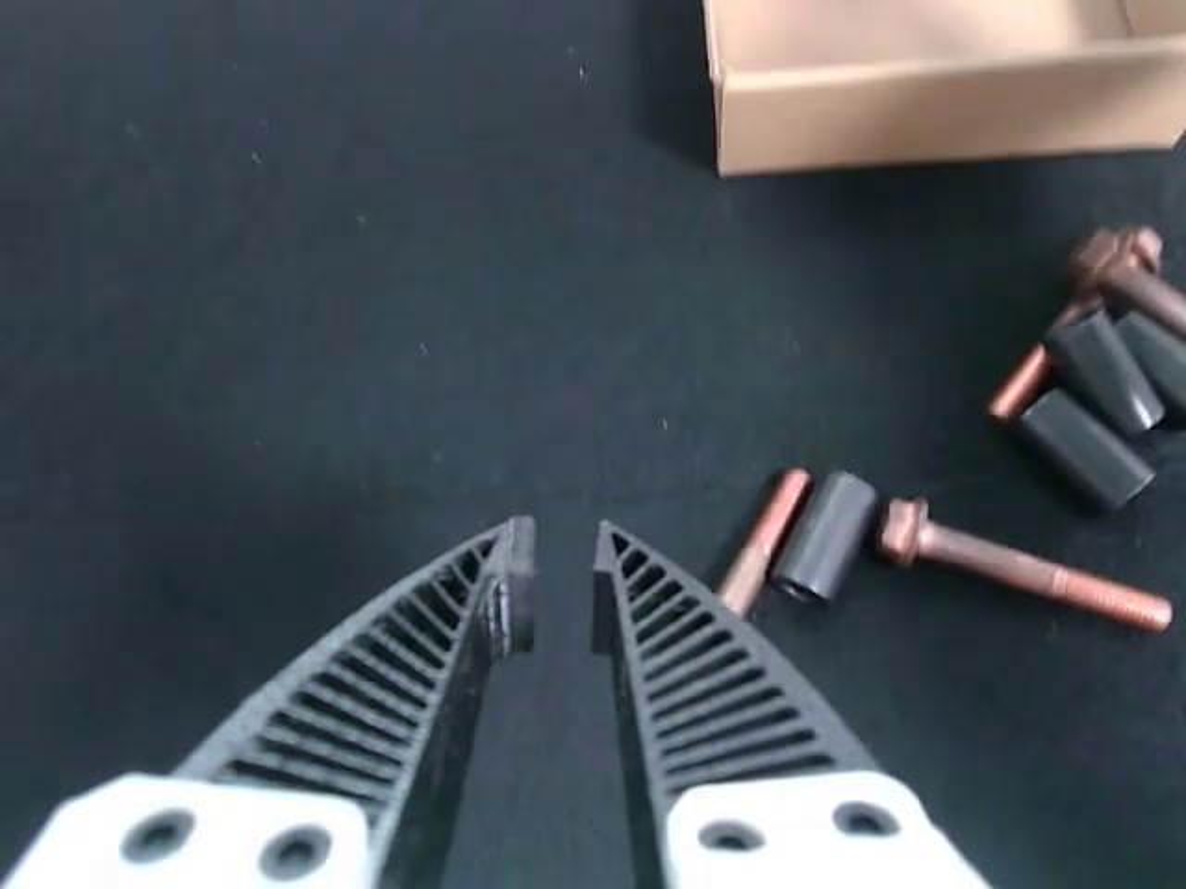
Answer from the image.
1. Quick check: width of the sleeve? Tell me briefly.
I'd say 1.7 cm.
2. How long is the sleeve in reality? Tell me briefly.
Around 3.6 cm long.
